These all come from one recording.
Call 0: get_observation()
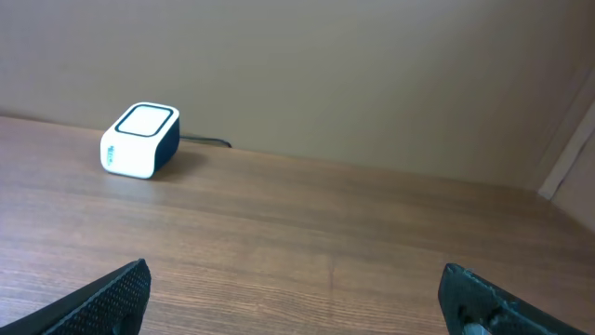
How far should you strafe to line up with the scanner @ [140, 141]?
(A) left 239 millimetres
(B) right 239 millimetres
A

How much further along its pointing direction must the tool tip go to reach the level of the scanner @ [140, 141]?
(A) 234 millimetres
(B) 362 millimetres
B

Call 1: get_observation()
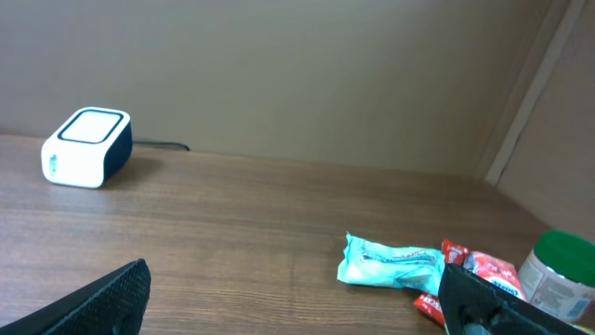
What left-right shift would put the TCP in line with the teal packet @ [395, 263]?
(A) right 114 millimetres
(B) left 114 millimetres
A

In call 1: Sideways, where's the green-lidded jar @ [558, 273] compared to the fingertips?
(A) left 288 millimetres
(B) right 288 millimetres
B

